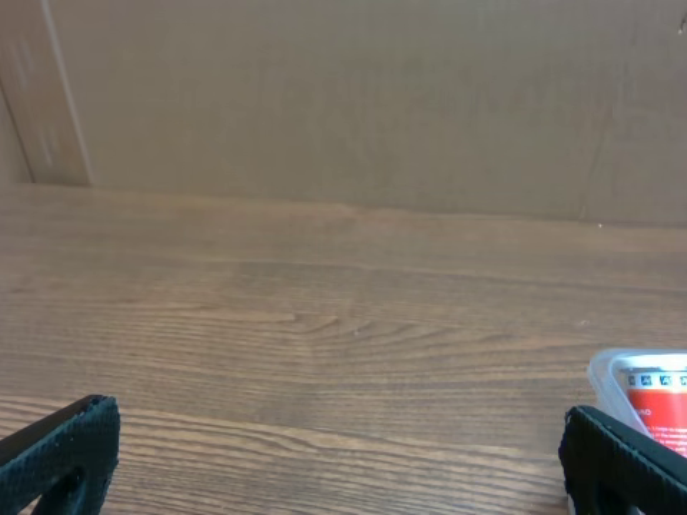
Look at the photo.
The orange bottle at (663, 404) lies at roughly 8 inches from the camera.
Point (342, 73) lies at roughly 21 inches from the camera.
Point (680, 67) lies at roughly 20 inches from the camera.
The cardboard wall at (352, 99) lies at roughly 22 inches from the camera.
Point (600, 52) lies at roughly 20 inches from the camera.
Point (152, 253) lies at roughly 20 inches from the camera.
